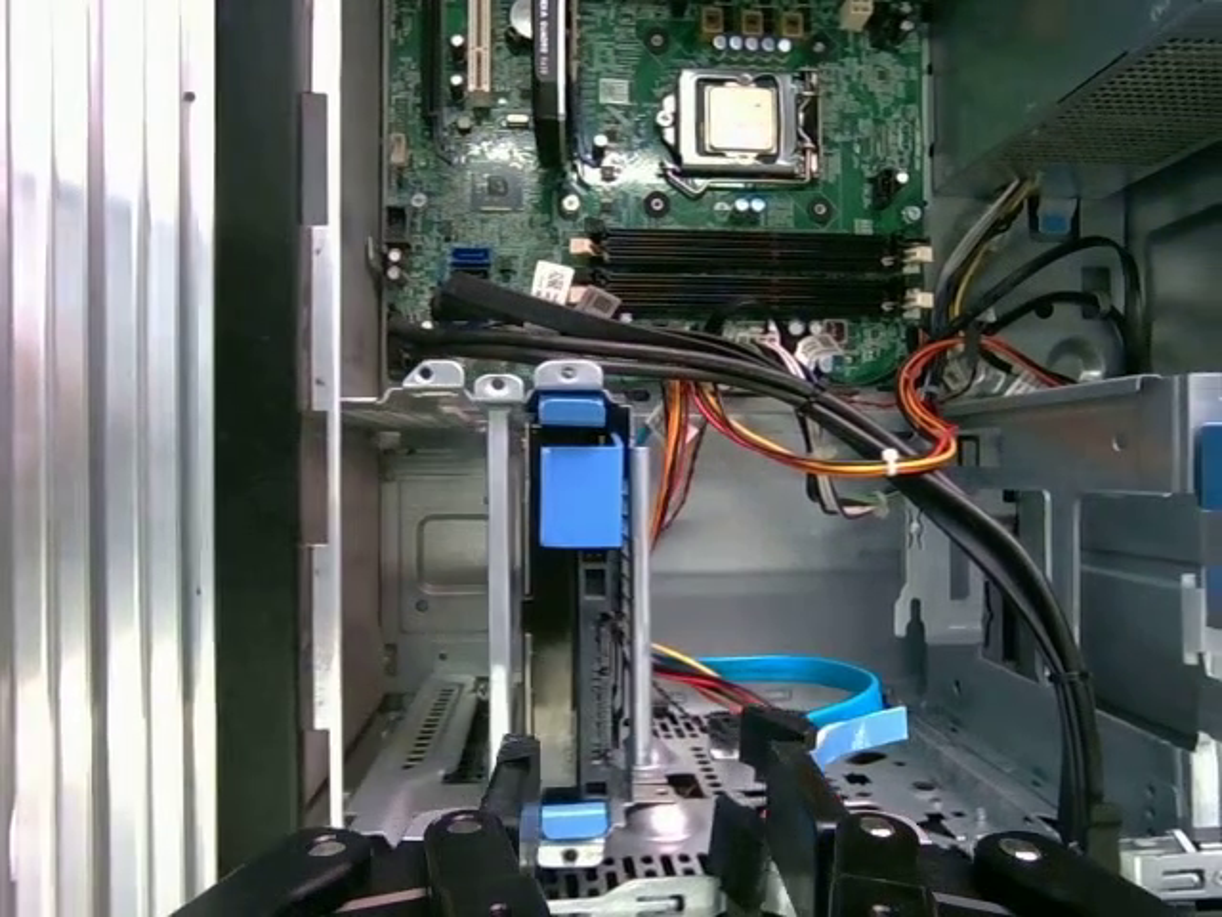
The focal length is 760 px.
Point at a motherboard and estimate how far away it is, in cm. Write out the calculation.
Pixel: (638, 161)
Endpoints: (384, 191), (923, 191)
Apparent size = 923 − 384 = 539 px
Actual size ≈ 24.4 cm
Distance = focal length × actual size / apparent size = 760 × 24.4 / 539 = 34.4 cm
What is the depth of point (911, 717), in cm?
33.8
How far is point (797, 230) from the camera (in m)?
0.34
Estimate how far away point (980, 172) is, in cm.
33.5
